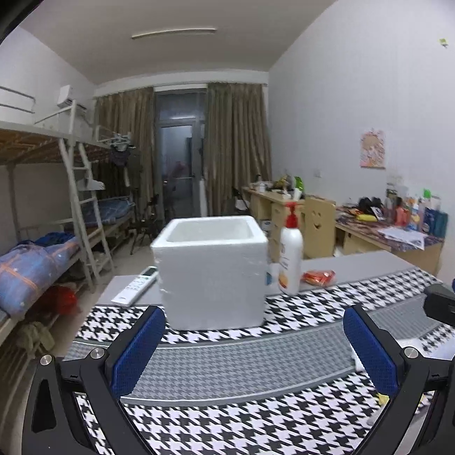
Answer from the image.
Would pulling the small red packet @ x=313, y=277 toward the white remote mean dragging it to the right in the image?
no

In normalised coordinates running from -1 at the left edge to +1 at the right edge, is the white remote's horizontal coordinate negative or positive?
negative

